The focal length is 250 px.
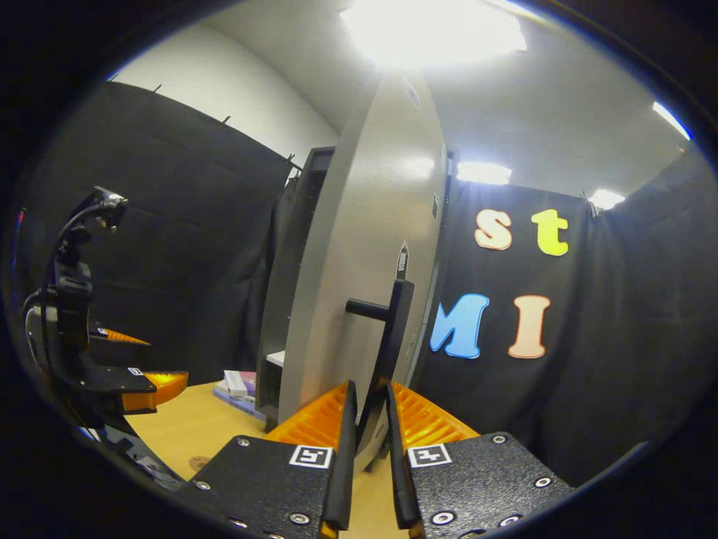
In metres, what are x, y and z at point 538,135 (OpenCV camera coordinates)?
(1.079, -0.947, 0.928)

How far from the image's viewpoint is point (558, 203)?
933 mm

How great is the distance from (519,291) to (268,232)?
1.204 meters

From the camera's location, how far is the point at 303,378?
0.099m

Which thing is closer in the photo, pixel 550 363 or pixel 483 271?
pixel 550 363

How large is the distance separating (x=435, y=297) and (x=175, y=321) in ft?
3.141

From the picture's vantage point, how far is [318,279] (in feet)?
0.345

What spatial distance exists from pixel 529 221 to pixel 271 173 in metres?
1.355

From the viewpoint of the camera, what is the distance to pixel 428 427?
74 mm

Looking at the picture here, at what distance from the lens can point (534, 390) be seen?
0.592 m

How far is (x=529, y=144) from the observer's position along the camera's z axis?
1027mm

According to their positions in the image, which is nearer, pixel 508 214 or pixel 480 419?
pixel 480 419

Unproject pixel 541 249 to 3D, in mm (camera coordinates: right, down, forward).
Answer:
(835, -111, 868)

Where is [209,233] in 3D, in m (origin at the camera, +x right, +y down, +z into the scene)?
(-0.633, -0.176, 0.858)

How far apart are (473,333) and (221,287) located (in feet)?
3.478

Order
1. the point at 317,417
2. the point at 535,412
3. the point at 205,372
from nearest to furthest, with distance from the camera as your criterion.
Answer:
the point at 317,417 → the point at 535,412 → the point at 205,372

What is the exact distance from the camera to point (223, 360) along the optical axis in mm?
902

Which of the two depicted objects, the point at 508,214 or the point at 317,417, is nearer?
the point at 317,417

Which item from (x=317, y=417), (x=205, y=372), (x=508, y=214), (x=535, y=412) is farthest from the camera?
(x=508, y=214)

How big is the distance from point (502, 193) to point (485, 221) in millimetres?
282

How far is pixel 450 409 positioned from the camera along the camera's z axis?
2.152 ft

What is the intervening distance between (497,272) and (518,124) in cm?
110.2

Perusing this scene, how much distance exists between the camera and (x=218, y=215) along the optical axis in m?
0.883
